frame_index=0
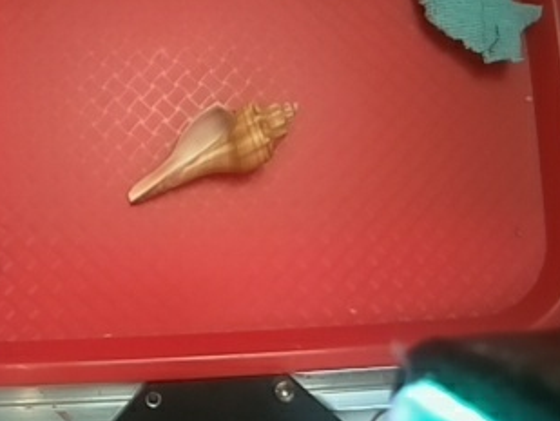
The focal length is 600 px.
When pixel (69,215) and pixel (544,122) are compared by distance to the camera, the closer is pixel (69,215).
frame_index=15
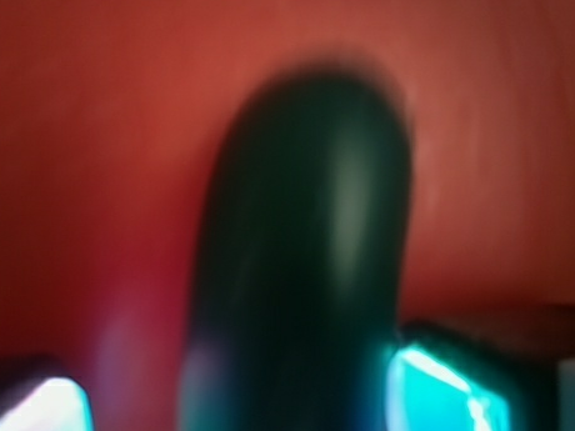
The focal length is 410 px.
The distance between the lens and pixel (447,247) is 7.5 cm.
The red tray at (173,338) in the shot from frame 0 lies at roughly 27.5 cm from the camera.
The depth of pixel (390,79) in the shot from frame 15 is 7.6 cm.
